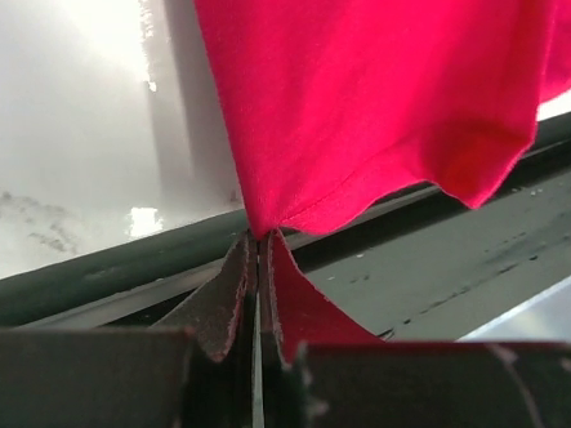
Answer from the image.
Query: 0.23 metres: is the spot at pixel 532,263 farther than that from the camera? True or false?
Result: True
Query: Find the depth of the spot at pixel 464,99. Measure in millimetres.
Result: 176 millimetres
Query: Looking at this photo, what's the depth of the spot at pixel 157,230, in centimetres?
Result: 14.3 centimetres
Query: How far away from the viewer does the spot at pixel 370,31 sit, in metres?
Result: 0.139 metres
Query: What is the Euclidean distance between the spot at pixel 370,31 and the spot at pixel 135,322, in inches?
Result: 4.5 inches
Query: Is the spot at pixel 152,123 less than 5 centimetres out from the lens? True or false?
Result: False
